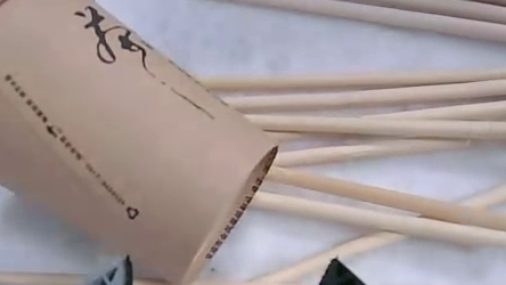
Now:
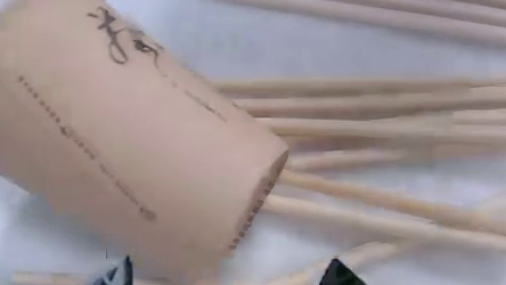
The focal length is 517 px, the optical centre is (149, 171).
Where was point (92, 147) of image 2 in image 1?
[80, 146]
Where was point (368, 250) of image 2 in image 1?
[357, 244]
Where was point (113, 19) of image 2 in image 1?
[102, 19]
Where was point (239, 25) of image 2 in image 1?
[228, 23]
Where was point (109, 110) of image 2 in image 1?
[97, 108]
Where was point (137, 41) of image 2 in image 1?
[124, 40]
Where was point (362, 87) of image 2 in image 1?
[351, 83]
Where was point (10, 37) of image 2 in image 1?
out of view
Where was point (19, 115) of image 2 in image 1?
[6, 114]
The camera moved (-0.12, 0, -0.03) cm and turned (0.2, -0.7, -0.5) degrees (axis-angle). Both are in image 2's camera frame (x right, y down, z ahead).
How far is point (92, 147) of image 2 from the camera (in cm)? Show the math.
Same point in image 1: (80, 146)
Lens distortion: small
With the camera's turn undone = (80, 146) rotated by (-0.2, 0.7, 0.5) degrees = (87, 147)
Parallax in x = 87 − 92 = -5 px, too small to triangulate
Depth ≈ 12.2 cm
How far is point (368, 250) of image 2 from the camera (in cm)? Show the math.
Same point in image 1: (357, 244)
Lens distortion: small
With the camera's turn undone = (357, 244) rotated by (-0.2, 0.7, 0.5) degrees = (364, 248)
Parallax in x = 364 − 368 = -4 px, too small to triangulate
Depth ≈ 15.9 cm
